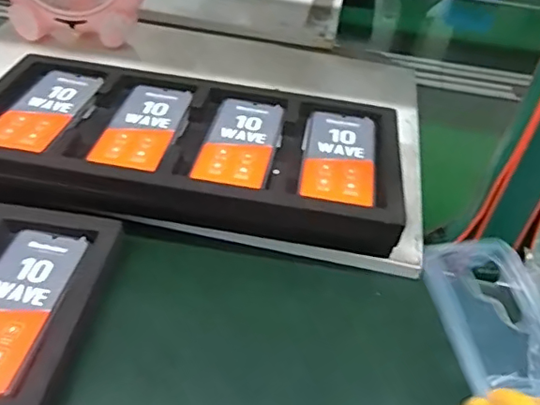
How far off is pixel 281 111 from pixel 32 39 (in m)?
0.459

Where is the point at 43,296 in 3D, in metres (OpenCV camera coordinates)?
(-0.208, 0.086, 0.483)

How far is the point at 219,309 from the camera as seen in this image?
1.679ft

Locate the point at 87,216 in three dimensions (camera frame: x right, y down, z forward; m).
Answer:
(-0.192, 0.014, 0.556)

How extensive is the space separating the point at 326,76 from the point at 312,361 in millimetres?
496

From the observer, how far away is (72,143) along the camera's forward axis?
565mm

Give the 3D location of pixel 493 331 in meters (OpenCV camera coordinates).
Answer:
(0.209, 0.120, 0.504)

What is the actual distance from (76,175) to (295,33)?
610 millimetres

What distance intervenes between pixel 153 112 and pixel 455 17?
3.498 ft

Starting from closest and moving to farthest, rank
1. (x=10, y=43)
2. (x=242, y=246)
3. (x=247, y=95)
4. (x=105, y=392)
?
(x=105, y=392) → (x=242, y=246) → (x=247, y=95) → (x=10, y=43)

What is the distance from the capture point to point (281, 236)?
21.99 inches

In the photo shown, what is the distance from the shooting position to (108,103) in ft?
2.149

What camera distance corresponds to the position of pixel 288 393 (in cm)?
47.1

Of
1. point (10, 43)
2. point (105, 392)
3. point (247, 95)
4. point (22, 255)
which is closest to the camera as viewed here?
point (105, 392)

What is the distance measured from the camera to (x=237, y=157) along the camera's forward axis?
0.581 m

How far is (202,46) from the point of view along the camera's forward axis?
90.5 centimetres

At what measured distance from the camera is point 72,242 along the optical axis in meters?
0.533

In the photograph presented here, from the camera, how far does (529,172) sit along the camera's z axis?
48.3 cm

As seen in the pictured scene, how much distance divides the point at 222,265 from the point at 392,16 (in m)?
1.037

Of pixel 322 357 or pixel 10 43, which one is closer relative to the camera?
pixel 322 357

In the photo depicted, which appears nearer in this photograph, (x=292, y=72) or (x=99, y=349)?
(x=99, y=349)

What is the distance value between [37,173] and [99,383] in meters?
0.218
